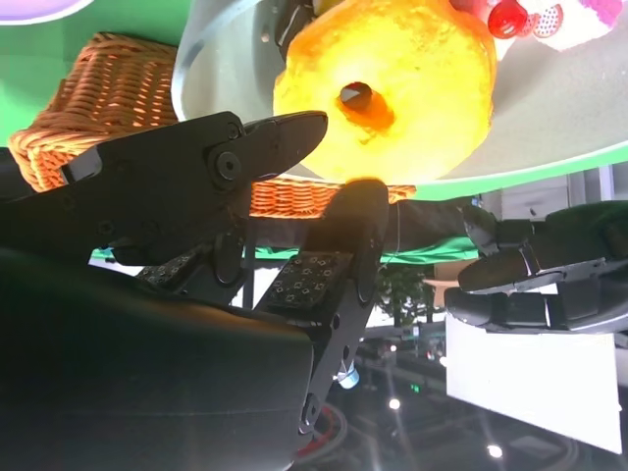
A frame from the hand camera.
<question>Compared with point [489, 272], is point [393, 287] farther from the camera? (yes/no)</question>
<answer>yes</answer>
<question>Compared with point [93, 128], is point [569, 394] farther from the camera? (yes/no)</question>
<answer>yes</answer>
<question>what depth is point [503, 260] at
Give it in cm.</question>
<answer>22.6</answer>
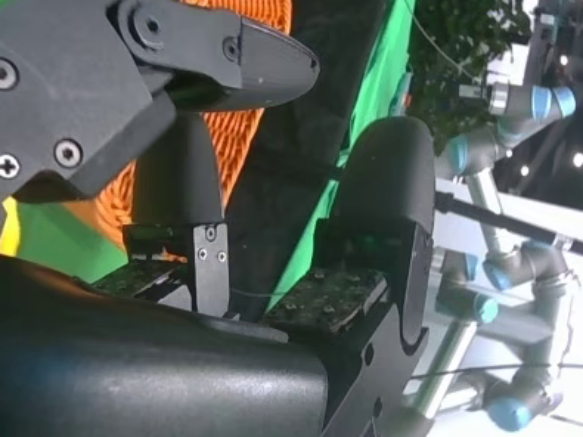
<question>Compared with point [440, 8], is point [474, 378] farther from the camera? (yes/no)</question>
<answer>no</answer>
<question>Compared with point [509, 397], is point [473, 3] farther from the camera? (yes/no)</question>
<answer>yes</answer>
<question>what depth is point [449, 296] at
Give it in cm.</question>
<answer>147.2</answer>
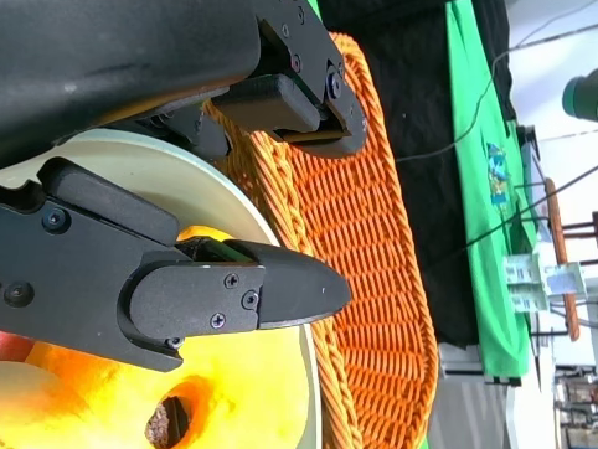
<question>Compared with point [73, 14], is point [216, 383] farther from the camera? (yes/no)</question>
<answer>yes</answer>
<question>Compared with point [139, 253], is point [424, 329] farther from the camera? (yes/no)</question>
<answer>yes</answer>
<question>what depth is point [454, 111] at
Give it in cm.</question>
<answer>77.9</answer>
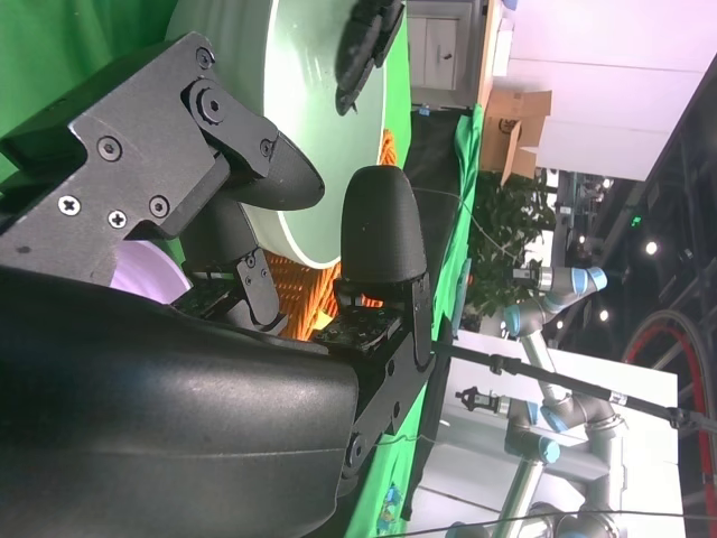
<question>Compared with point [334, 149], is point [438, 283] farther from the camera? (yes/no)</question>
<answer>yes</answer>
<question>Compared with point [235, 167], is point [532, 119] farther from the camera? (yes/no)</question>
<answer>yes</answer>
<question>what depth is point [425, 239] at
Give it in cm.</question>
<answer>110.0</answer>
